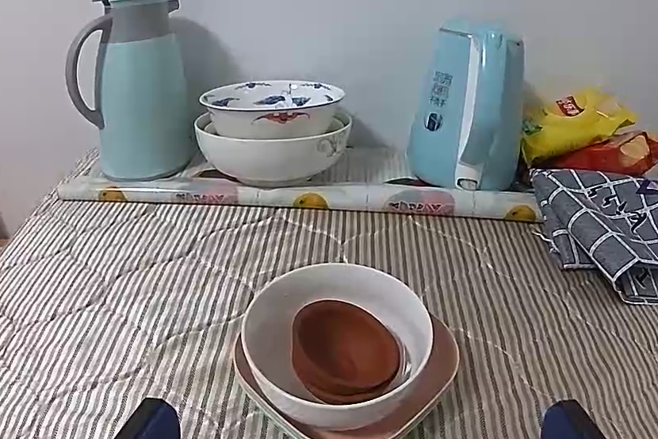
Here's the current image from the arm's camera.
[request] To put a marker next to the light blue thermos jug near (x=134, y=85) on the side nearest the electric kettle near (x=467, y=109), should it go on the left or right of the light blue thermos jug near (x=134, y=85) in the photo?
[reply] right
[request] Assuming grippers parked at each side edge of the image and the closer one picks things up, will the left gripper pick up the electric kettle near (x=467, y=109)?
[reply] no
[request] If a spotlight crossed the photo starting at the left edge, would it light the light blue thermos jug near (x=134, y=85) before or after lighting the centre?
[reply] before
